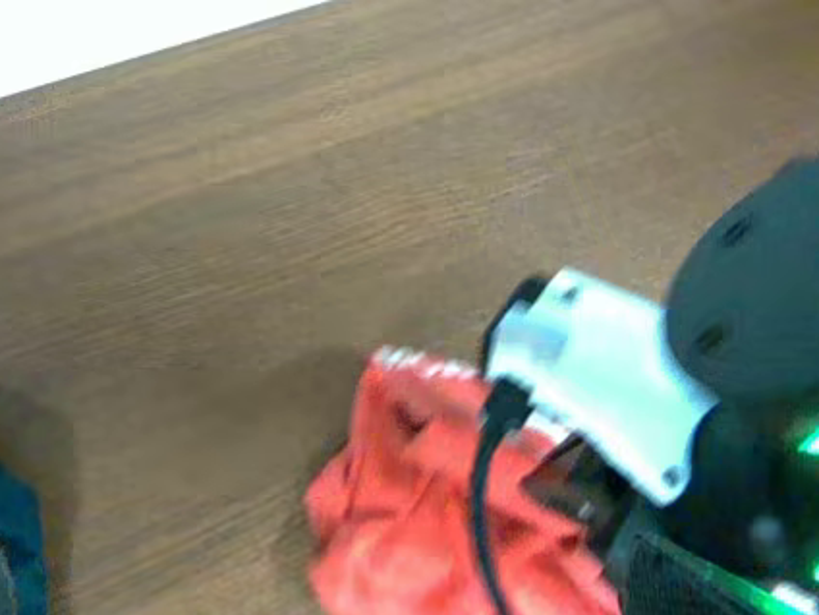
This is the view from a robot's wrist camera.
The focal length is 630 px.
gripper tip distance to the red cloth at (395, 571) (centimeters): 30
